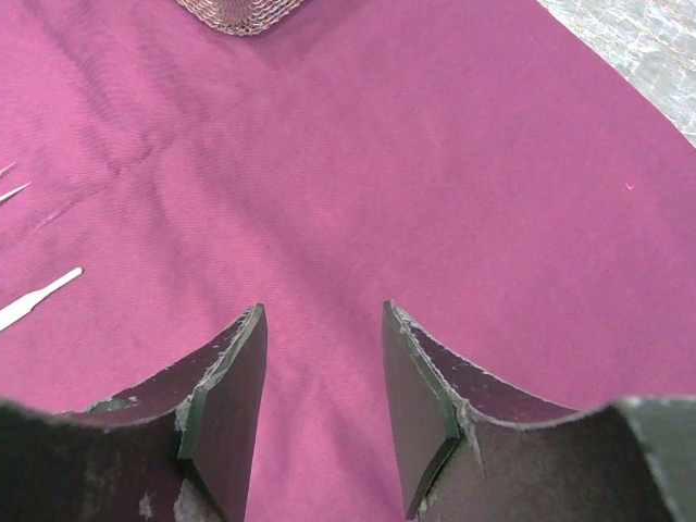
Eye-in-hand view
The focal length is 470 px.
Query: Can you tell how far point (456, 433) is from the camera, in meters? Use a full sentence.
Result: From the lens, point (456, 433) is about 0.063 meters away.
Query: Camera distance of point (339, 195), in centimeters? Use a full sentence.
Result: Seen from the camera, point (339, 195) lies at a depth of 29.2 centimeters.
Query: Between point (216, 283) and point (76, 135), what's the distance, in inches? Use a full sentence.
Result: The distance of point (216, 283) from point (76, 135) is about 5.2 inches.
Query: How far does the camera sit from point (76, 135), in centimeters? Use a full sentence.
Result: Point (76, 135) is at a depth of 28.3 centimeters.
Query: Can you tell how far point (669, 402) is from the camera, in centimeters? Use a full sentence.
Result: Point (669, 402) appears at a camera distance of 3.5 centimeters.
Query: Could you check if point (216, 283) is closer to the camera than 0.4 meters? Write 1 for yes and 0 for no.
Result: 1
